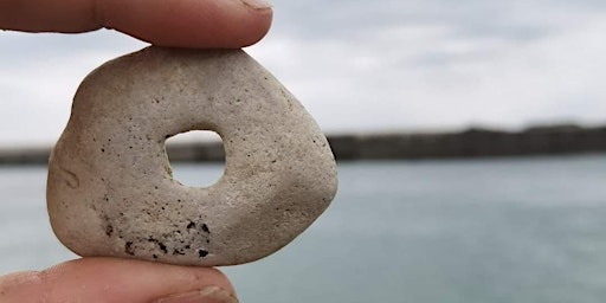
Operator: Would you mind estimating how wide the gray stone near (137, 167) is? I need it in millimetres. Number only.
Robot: 68
